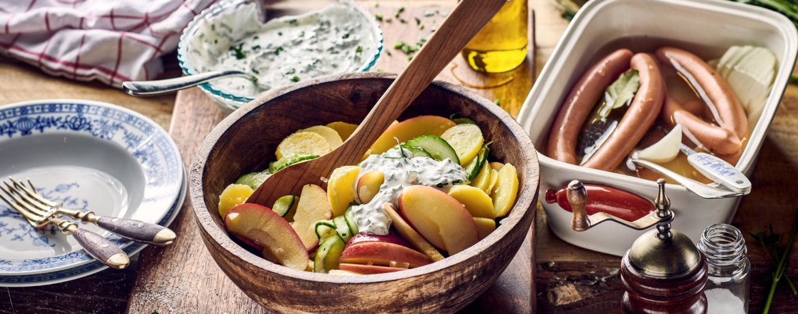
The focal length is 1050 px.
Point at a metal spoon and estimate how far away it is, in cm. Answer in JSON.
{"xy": [176, 82], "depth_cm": 106.9}
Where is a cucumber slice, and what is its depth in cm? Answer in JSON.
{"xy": [435, 147], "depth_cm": 91.0}
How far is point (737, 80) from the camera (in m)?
1.102
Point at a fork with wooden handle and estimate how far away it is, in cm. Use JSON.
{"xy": [101, 221], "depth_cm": 95.7}
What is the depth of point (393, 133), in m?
0.950
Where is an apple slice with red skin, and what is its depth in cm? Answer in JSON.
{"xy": [382, 254], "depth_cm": 81.2}
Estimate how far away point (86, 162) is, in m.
1.112
